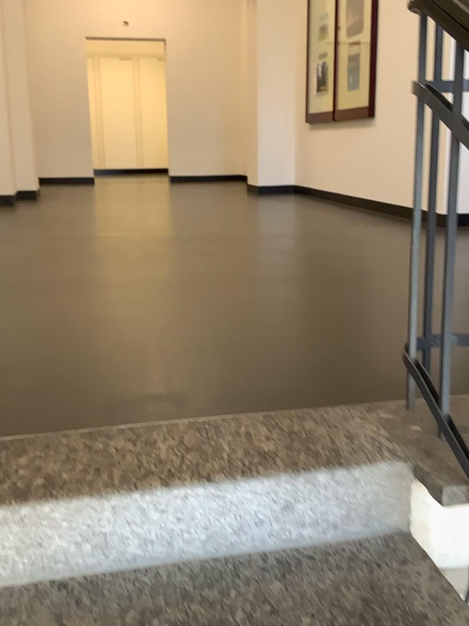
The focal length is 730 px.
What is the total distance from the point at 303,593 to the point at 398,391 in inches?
27.3

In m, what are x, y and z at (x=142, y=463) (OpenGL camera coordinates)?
(-0.18, -0.30, -1.49)

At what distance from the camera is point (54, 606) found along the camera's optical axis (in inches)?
50.9

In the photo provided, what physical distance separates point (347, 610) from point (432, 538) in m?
0.31

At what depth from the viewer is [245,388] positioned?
1898 millimetres

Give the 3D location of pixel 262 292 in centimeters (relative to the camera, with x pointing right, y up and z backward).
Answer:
(12, 8, -305)

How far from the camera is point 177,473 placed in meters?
1.45

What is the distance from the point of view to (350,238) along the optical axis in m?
4.46

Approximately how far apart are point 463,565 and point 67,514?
2.61 ft

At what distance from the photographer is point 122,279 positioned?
3366 millimetres

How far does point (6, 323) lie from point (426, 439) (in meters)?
1.62

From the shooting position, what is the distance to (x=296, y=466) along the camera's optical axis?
147 centimetres

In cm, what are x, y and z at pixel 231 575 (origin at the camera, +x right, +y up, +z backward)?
(-1, -49, -137)

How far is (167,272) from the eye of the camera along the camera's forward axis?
3499 mm

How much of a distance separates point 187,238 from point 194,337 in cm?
217

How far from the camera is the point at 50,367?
6.88ft

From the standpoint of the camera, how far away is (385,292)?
305cm
